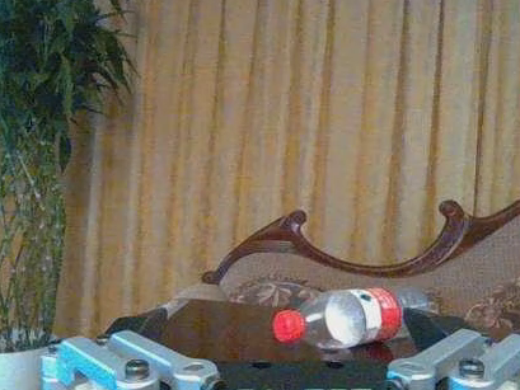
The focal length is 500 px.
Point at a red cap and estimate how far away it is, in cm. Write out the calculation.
Pixel: (289, 322)
Opposite edges: (272, 325), (304, 325)
Span in the image = 304 - 272 = 32 px
Real span ≈ 3.3 cm
Depth = focal length * real span / span in the image = 500 * 3.3 / 32 = 51.6 cm
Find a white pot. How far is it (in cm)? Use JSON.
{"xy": [3, 380], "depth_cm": 175.6}
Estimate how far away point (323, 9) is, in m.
2.377
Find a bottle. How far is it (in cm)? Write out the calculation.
Pixel: (345, 316)
Opposite edges: (350, 288), (356, 345)
Span in the image = sqrt((356 - 350)^2 + (345 - 288)^2) = 57 px
Real span ≈ 6.2 cm
Depth = focal length * real span / span in the image = 500 * 6.2 / 57 = 54.4 cm
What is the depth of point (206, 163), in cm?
247.3
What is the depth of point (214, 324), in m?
0.607
